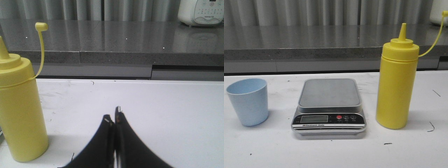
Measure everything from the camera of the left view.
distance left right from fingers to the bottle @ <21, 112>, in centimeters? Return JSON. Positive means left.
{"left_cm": 13.1}
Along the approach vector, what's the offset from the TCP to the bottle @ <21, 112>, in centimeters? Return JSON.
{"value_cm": 11.5}
